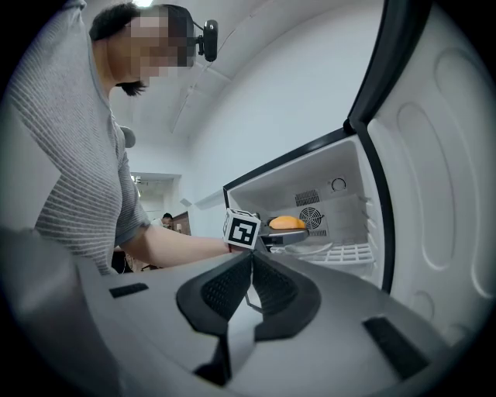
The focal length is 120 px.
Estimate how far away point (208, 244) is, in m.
0.252
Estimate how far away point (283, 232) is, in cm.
24.5
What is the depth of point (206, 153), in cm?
179.9
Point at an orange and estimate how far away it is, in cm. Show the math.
Position in the image: (286, 222)
Edge pixels: (269, 222), (304, 222)
Size in the image = 304 − 269 = 35 px
Real size ≈ 8.7 cm
Distance from the camera = focal length × real size / size in the image = 120 × 8.7 / 35 = 29.8 cm
